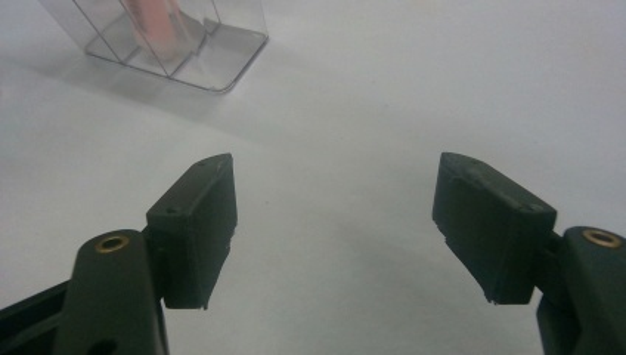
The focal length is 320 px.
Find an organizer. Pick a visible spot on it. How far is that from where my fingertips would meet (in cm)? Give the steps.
Where the fingertips would meet: pixel (337, 196), depth ≈ 11.2 cm
Organizer: pixel (192, 40), depth ≈ 16.2 cm
Ahead = object depth - fingertip depth = 16.2 - 11.2 = 5.0 cm
Right of the fingertips ≈ -7.0 cm
Down from the fingertips ≈ -7.6 cm
Distance = √(ahead² + right² + down²) = √(5.0² + (-7.0)² + (-7.6)²) = 11.5 cm
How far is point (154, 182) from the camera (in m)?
0.165
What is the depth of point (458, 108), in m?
0.171
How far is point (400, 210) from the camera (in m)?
0.145
